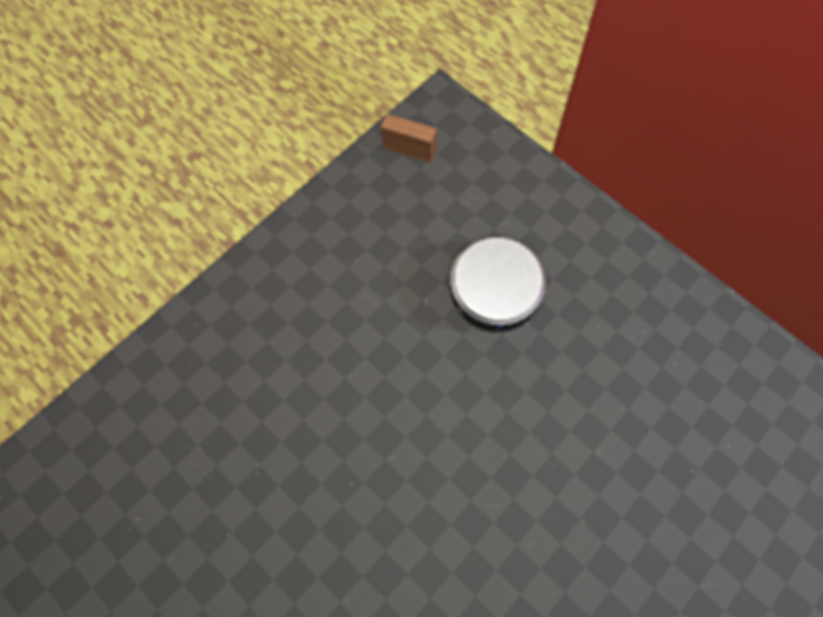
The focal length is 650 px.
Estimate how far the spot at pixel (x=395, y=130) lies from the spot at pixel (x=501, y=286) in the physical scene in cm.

19

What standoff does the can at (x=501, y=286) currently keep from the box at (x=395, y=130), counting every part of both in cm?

11

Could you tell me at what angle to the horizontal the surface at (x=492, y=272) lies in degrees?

0

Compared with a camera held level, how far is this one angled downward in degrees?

71

